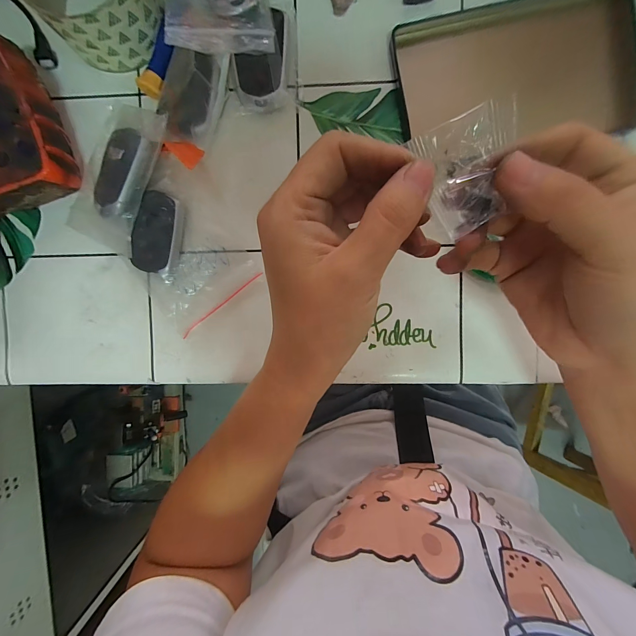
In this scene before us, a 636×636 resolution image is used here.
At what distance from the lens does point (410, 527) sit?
0.186 meters

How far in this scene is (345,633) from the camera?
148mm

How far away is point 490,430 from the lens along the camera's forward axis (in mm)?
349

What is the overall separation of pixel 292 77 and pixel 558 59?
0.669 feet

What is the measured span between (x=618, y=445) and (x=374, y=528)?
0.145m

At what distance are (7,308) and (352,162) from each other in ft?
0.972

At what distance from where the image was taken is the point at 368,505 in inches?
8.08

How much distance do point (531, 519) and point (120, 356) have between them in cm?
37.7

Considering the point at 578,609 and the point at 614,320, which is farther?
the point at 578,609

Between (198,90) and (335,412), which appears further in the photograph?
(335,412)

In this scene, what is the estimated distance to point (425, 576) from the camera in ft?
0.544

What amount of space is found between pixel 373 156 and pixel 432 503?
0.762 feet

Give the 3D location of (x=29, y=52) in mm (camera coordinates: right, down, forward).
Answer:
(-209, -193, 219)

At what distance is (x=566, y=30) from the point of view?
0.731ft

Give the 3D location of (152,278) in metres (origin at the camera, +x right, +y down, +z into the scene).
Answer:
(-0.128, -0.030, 0.234)

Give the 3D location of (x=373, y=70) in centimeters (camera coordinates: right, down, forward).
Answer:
(4.1, -18.2, 22.2)

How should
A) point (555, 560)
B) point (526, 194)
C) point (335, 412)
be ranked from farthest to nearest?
point (335, 412), point (555, 560), point (526, 194)

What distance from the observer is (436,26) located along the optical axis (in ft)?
0.729

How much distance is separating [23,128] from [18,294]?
0.126 m

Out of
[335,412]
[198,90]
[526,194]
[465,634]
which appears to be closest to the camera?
[526,194]

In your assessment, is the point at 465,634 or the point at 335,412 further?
the point at 335,412

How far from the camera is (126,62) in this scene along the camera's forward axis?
0.721 ft

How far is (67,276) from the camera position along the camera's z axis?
23.7 cm
